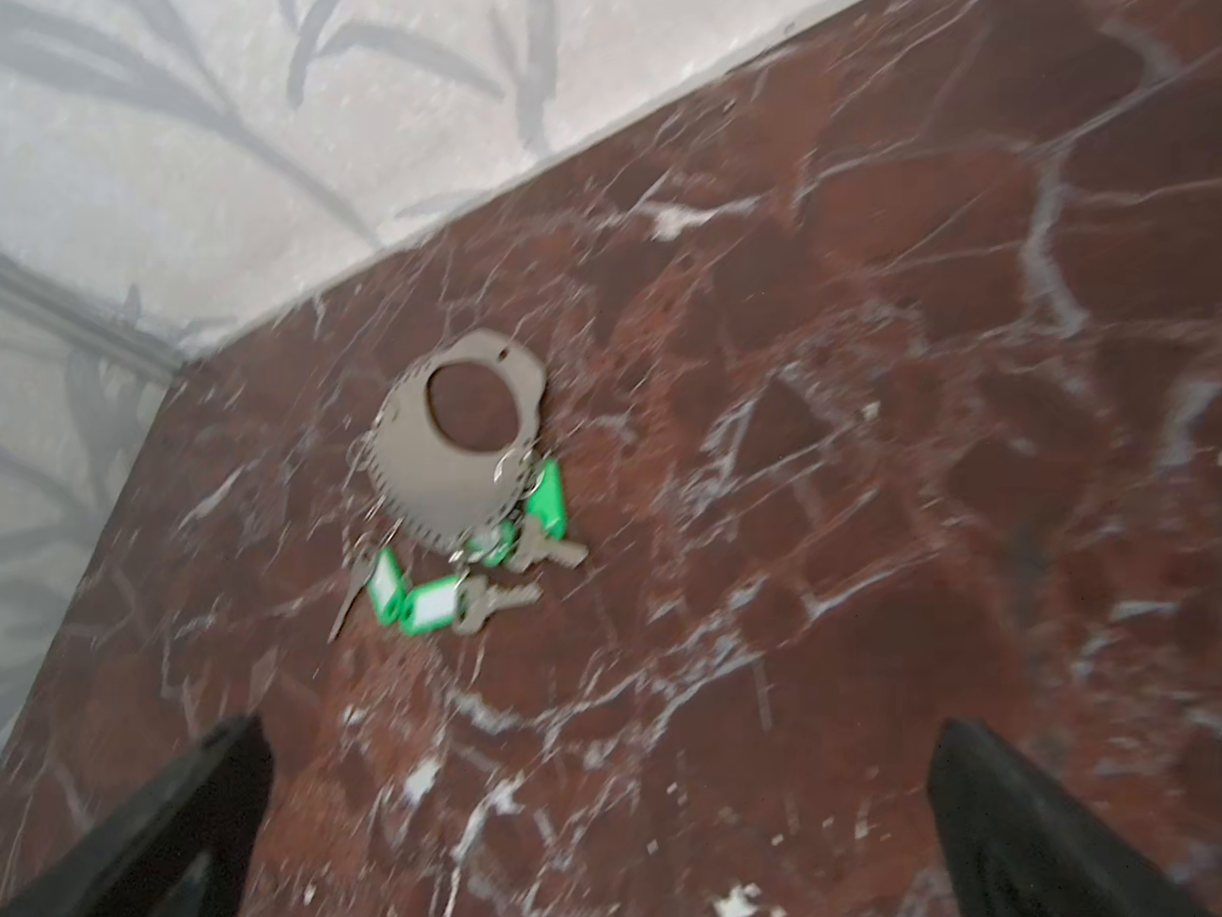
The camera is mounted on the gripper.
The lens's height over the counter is 0.246 metres.
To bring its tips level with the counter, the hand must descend 0.160 metres.
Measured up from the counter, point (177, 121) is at 0.167 metres.
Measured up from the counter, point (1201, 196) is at 0.000 metres.
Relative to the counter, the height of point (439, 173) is 0.016 metres.
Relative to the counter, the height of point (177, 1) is 0.216 metres.
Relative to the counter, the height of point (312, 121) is 0.106 metres.
